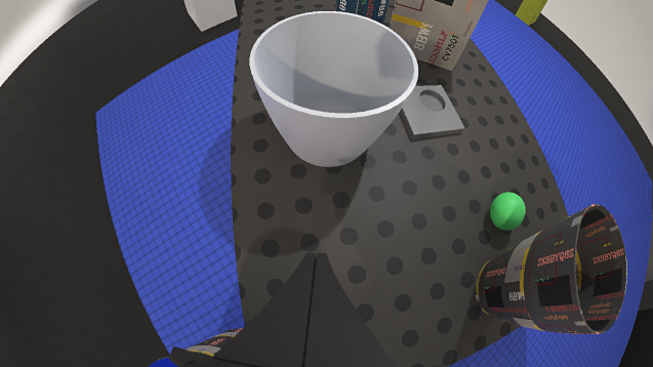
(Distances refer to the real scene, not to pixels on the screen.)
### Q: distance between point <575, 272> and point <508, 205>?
13.5 centimetres

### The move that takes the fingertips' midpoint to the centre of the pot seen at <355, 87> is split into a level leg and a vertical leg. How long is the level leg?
15.8 centimetres

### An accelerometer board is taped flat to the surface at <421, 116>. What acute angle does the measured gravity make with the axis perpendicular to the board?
0 degrees

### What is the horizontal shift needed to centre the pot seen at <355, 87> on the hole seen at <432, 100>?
14.7 centimetres

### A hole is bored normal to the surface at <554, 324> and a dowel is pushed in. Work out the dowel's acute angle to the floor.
3 degrees

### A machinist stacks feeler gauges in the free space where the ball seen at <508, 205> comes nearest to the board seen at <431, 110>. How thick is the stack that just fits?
9.7 centimetres

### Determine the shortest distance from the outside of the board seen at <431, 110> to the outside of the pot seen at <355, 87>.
4.4 centimetres

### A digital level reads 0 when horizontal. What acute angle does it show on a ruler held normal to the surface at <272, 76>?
10 degrees

